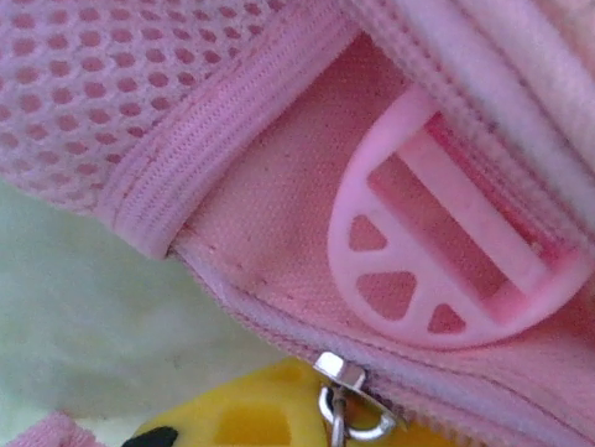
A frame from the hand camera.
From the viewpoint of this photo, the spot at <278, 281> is 8.2 cm away.
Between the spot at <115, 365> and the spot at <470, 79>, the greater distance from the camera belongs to the spot at <115, 365>.
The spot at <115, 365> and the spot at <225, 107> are 6.8 cm apart.
